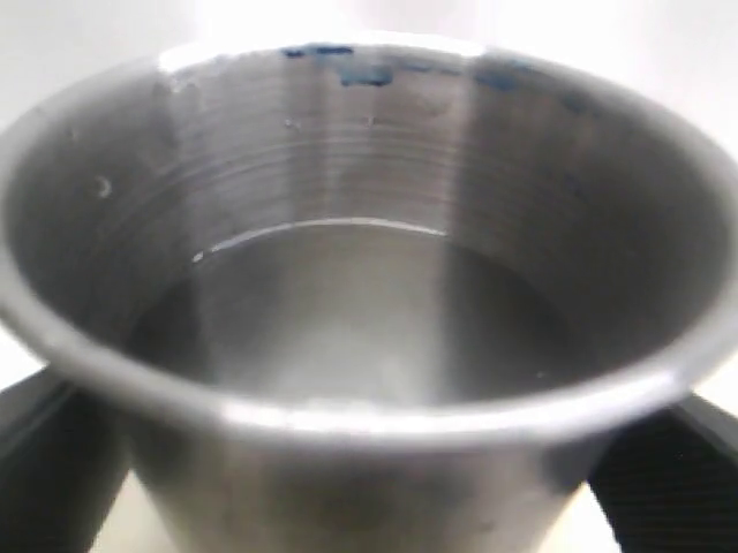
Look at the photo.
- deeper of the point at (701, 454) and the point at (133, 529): point at (133, 529)
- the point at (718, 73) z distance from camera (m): 0.249
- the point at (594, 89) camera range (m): 0.094
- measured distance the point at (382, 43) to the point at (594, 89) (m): 0.039
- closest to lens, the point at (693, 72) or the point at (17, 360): point at (17, 360)
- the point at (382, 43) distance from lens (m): 0.107
